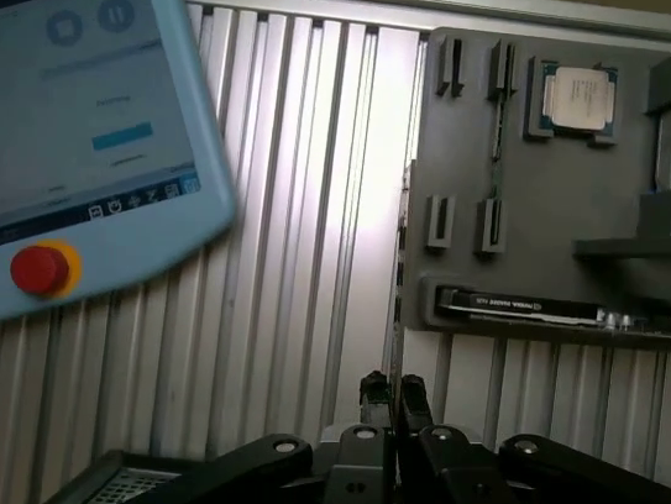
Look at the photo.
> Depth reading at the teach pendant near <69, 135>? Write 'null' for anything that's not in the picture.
Approximately 12.5 inches.
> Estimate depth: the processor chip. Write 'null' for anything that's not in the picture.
12.8 inches, roughly.
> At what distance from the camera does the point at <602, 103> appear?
Its depth is about 12.8 inches.
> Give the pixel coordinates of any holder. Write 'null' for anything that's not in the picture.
<551, 221>
